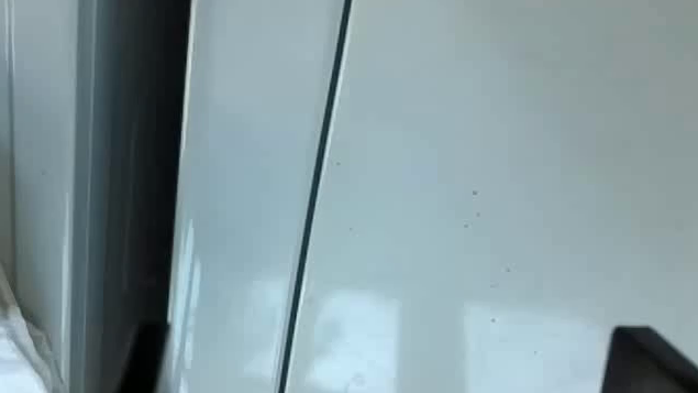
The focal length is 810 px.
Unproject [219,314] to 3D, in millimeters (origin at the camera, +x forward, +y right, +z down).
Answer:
(532, -87, 79)

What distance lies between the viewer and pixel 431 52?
0.47 m

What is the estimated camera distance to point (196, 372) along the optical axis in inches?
21.55

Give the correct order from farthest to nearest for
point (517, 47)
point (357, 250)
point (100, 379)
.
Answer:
point (100, 379), point (357, 250), point (517, 47)

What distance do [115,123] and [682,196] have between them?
13.55 inches

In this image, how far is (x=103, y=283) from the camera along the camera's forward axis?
55.4cm

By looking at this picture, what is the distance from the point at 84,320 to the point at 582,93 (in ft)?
1.14

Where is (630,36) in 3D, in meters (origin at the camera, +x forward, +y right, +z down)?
(0.465, 0.147, -0.083)

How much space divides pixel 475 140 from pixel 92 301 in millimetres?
276

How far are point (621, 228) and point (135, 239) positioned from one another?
1.052 ft

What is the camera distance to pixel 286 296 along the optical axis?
52.7 cm

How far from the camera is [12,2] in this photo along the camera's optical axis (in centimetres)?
44.9

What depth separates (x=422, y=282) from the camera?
52.4 cm

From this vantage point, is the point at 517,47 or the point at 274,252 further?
the point at 274,252

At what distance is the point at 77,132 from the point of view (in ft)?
1.58

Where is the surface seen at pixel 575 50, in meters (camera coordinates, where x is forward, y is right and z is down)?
(0.467, 0.120, -0.078)

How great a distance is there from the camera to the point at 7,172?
0.49m

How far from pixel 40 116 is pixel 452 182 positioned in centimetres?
25.2

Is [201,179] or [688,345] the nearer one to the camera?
[201,179]

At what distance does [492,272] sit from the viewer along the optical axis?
20.53 inches

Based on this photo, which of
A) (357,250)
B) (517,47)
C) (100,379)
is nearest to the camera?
(517,47)

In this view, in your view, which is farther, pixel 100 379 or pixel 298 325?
pixel 100 379

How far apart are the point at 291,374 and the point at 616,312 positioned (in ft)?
0.69
